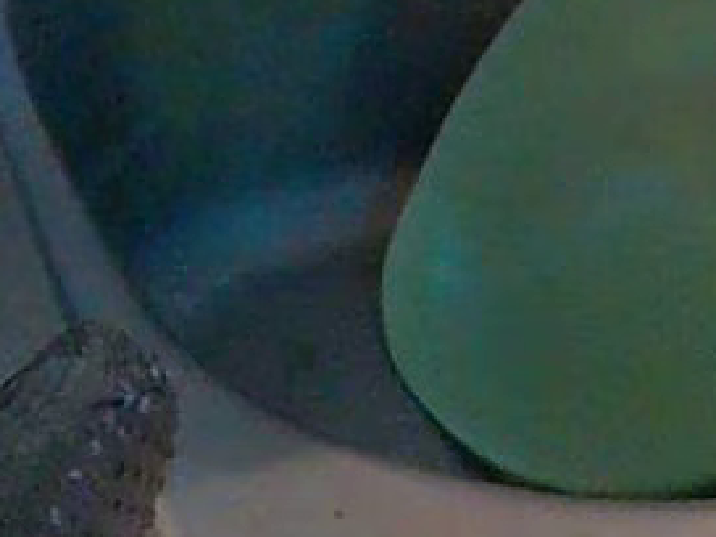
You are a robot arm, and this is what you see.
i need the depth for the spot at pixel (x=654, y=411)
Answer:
34.8 centimeters
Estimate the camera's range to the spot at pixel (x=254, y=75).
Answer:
46.4 centimeters
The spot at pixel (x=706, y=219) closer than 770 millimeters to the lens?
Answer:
yep
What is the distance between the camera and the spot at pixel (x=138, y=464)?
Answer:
9.2 centimeters
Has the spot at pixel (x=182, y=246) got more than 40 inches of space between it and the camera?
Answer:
nope
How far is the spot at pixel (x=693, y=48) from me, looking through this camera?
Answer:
36.3 centimeters
